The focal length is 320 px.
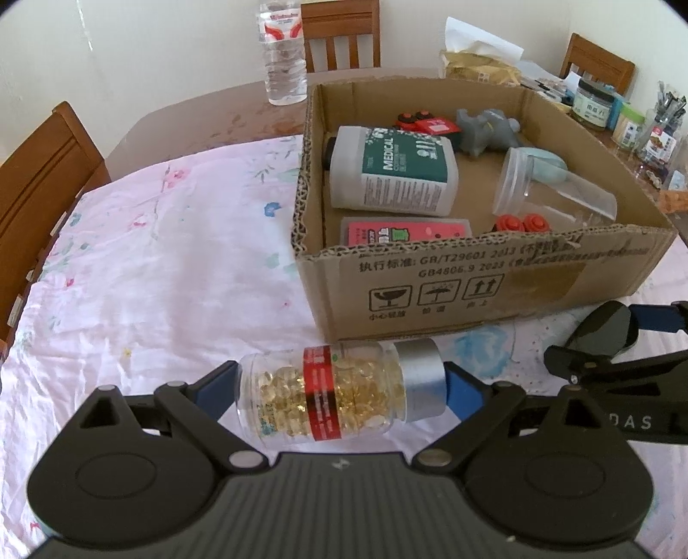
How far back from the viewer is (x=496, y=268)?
0.14 metres

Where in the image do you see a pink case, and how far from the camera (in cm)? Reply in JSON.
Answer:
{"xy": [404, 230], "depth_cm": 19.8}

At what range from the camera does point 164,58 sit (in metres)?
0.83

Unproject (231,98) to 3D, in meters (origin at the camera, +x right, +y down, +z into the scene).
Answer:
(-0.189, -0.332, 0.462)

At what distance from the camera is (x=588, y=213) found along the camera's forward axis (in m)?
0.17

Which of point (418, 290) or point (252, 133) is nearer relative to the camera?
point (418, 290)

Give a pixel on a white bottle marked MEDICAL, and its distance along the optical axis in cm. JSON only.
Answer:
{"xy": [391, 172], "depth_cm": 18.5}

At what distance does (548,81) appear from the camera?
471 mm

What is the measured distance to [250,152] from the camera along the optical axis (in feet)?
1.04

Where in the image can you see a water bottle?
[281, 52]

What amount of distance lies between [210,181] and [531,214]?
287mm

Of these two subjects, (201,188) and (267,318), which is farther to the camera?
(201,188)

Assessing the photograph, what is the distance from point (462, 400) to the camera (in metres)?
0.11

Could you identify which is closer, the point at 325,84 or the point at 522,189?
the point at 522,189

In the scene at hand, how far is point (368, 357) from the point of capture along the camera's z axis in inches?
5.26

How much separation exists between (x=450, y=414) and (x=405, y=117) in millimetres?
255

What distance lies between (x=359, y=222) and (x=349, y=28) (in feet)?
3.54

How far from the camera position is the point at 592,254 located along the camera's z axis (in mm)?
131

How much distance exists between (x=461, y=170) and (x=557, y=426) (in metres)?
0.25

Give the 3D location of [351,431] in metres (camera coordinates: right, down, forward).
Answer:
(0.005, 0.060, 0.126)

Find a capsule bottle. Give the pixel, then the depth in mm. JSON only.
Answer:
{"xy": [327, 389], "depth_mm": 123}
